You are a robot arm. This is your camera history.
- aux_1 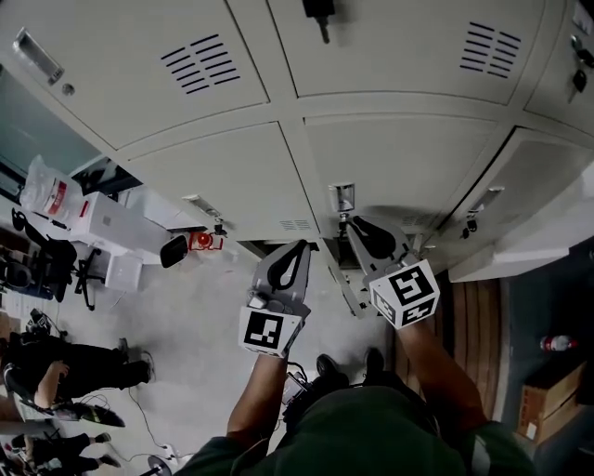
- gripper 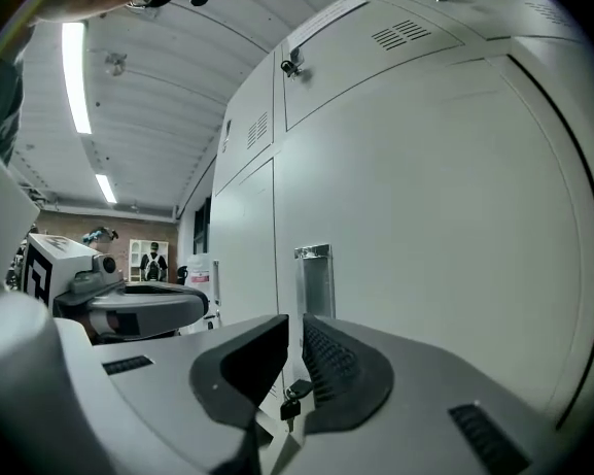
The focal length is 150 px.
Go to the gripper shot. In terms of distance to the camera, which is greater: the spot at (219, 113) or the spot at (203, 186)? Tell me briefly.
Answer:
The spot at (203, 186) is further away.
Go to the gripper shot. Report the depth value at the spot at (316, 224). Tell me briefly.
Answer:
About 15.2 cm from the camera.
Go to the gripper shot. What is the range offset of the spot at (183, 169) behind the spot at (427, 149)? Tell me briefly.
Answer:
It's 213.3 cm farther away.
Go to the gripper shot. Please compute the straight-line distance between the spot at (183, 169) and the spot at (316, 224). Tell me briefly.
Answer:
The distance is about 310.5 cm.
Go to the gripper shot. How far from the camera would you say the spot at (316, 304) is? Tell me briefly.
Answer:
It's 14.0 cm away.
